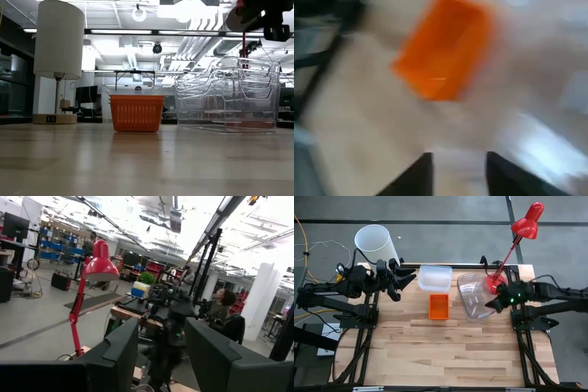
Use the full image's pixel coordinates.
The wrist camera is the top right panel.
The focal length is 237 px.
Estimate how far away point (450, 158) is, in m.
0.377
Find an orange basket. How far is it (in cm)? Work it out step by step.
Position in the image: (446, 46)
Edge pixels: (416, 25), (481, 69)
Span in the image = sqrt((481 - 416)**2 + (69 - 25)**2) = 78 px
Physical span ~ 13.7 cm
Distance = focal length * physical span / span in the image = 237 * 13.7 / 78 = 41.6 cm
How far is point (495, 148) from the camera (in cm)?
33.7
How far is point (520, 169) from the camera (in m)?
0.086
